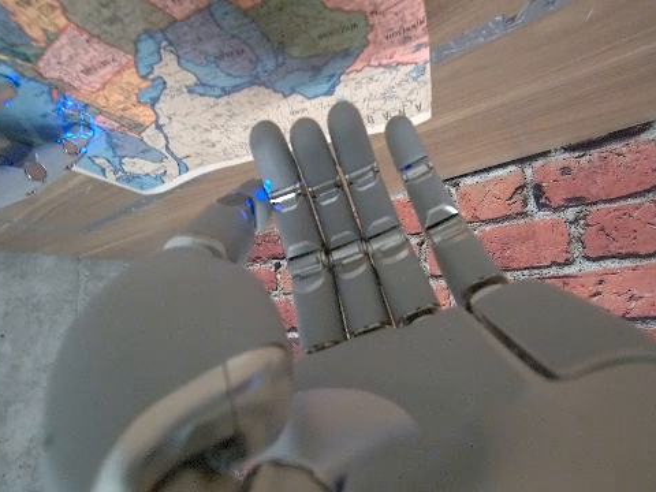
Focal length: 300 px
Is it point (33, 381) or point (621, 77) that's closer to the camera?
point (621, 77)
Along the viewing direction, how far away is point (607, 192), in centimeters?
38.2
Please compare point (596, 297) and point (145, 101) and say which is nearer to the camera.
point (145, 101)
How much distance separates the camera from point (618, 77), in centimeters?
27.9
